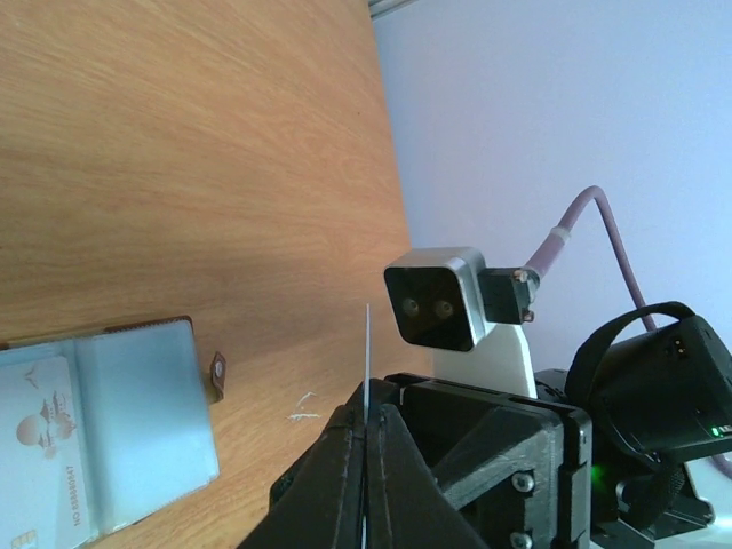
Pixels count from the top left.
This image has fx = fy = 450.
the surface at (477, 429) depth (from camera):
0.159 m
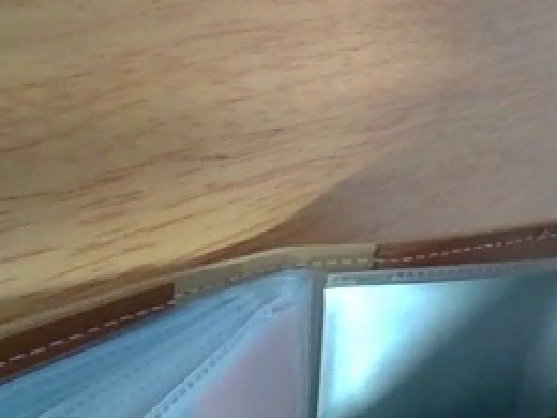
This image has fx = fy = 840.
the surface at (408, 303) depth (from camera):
0.154 m
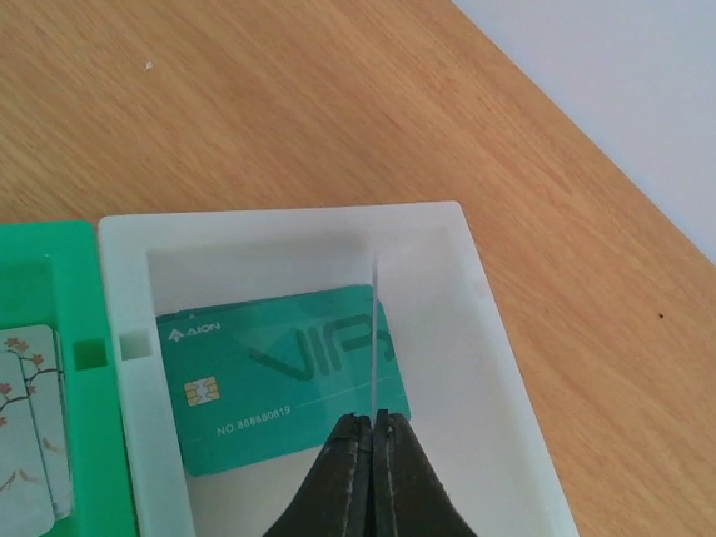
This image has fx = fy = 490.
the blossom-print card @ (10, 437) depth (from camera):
0.142 m
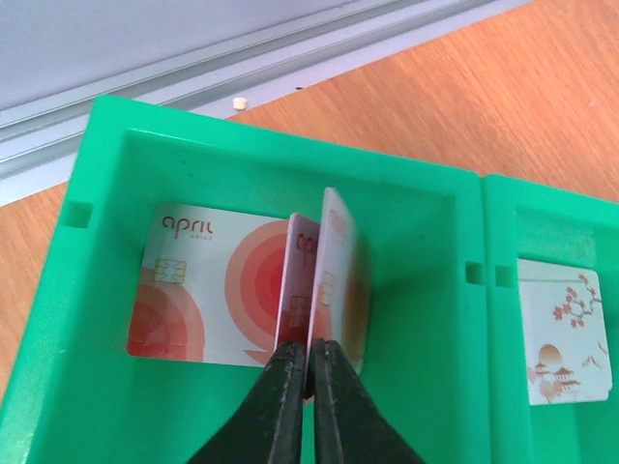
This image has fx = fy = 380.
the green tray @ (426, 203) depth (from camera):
0.128 m
